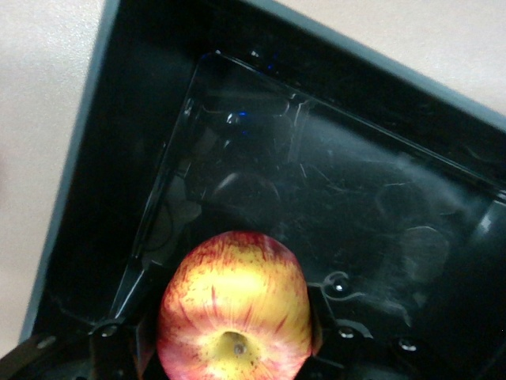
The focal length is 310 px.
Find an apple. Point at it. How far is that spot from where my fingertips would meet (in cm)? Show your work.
Where the fingertips would meet: pixel (236, 309), depth ~ 16.4 cm
Apple: pixel (233, 313), depth ~ 12.2 cm
Forward = object depth - fingertip depth = 12.2 - 16.4 = -4.2 cm
Right of the fingertips ~ 0.2 cm
Down from the fingertips ~ -1.5 cm
Total distance = sqrt(forward**2 + right**2 + down**2) = sqrt((-4.2)**2 + 0.2**2 + (-1.5)**2) = 4.5 cm
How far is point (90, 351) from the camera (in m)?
0.100
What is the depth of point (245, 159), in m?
0.201
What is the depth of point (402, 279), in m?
0.228
